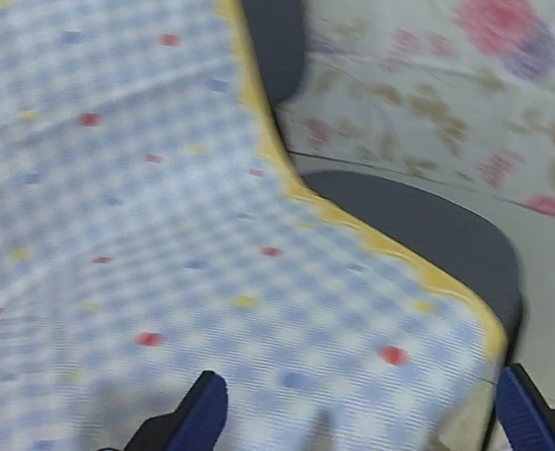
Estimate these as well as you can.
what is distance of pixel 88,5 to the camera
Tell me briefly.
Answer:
It's 0.397 m away.
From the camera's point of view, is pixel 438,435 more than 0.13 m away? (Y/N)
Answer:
Y
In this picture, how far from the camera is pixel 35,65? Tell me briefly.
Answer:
0.375 m from the camera.
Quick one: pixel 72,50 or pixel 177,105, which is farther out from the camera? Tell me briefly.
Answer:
Pixel 177,105 is farther.
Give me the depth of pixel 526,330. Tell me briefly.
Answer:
Close to 0.650 m.
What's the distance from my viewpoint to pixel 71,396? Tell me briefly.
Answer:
0.248 m, roughly.
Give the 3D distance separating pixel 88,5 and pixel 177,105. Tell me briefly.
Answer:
About 0.170 m.
